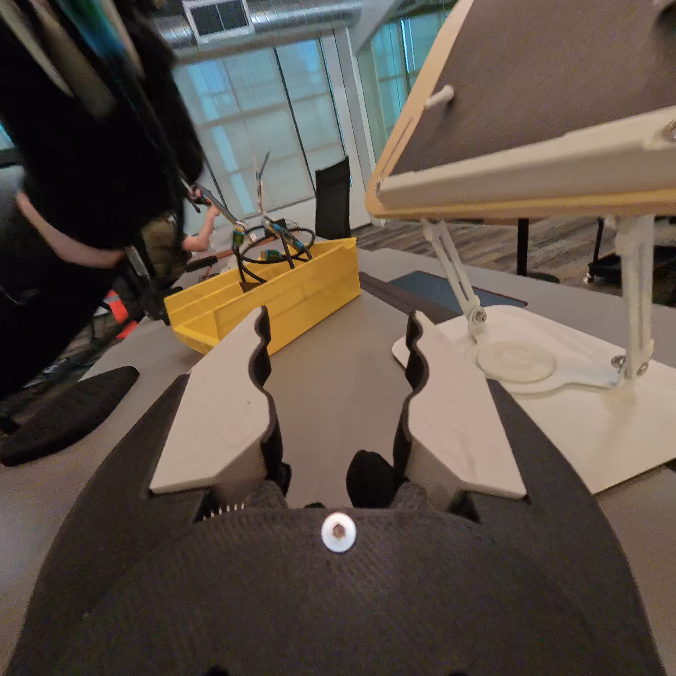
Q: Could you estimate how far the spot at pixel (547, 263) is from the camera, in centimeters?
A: 203.3 cm from the camera.
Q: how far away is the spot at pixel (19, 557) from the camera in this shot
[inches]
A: 9.1 in or so.
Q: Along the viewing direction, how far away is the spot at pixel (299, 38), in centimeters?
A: 404.1 cm, roughly.
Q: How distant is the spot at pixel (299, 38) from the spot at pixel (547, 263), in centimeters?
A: About 470.9 cm, straight-line.
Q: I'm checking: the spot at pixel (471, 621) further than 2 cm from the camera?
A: Yes
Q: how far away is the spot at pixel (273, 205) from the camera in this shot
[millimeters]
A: The spot at pixel (273, 205) sits about 4892 mm away.
